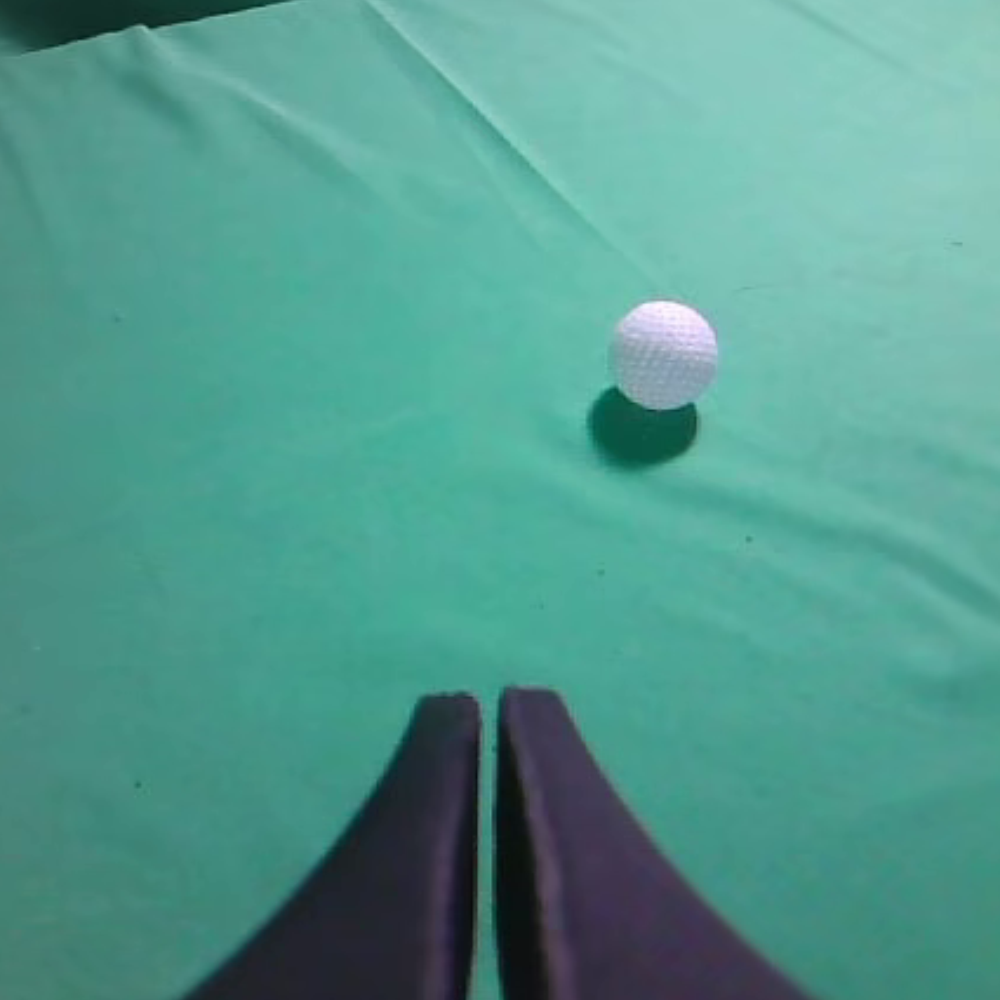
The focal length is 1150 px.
[INFO] the white dimpled ball grasp width (inches): 1.4
[INFO] lens-to-white dimpled ball distance (inches): 16.1
